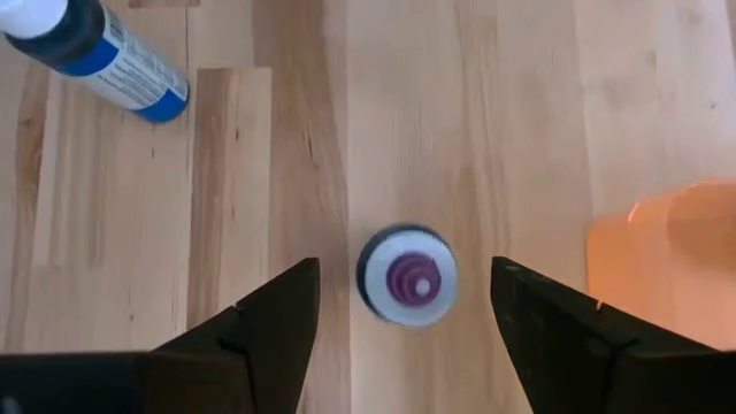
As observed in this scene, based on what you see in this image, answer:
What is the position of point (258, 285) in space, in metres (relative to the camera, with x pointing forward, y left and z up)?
(0.199, 0.062, -0.042)

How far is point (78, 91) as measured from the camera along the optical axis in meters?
0.214

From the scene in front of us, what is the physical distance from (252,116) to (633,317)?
0.648ft

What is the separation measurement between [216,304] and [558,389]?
17.5cm

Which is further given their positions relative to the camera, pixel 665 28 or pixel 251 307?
pixel 665 28

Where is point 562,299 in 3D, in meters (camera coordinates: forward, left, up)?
(0.075, -0.039, -0.019)

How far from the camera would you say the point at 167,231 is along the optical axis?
0.668ft

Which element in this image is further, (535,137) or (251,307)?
(535,137)

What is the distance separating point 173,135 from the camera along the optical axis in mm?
210

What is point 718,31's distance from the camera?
212 mm

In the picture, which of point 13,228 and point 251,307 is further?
point 13,228

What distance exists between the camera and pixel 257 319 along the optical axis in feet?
0.224

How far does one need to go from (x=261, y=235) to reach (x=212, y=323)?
0.457ft

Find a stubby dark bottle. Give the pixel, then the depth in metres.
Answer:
[407,276], 0.108 metres

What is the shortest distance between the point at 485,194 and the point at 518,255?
3.7 cm

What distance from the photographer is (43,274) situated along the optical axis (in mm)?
202

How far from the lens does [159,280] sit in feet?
0.660

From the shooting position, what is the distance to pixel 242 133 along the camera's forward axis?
20.9cm
